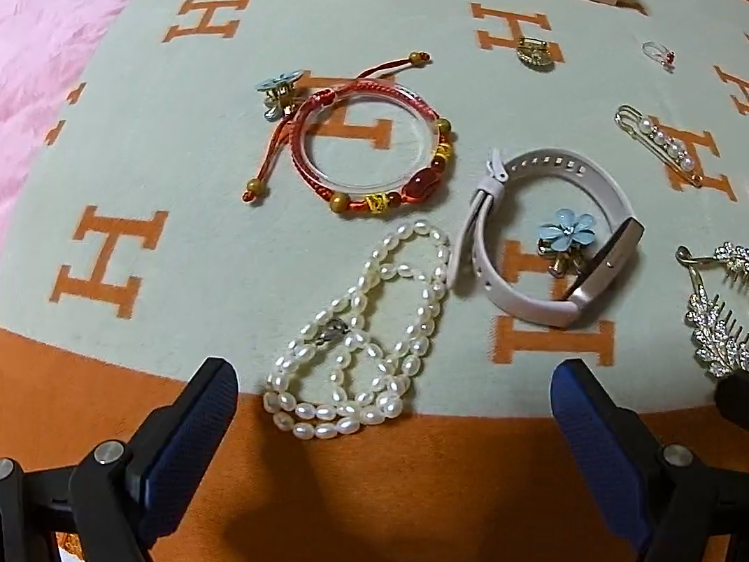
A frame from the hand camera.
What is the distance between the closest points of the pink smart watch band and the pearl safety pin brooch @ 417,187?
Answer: 0.015 metres.
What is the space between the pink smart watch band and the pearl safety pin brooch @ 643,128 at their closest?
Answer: 0.039 metres.
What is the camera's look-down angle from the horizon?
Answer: 70°.
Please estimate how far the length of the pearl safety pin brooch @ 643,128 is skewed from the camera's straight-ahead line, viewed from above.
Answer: 40°.
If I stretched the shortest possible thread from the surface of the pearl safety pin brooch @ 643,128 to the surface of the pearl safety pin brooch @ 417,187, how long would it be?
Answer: 0.087 metres.
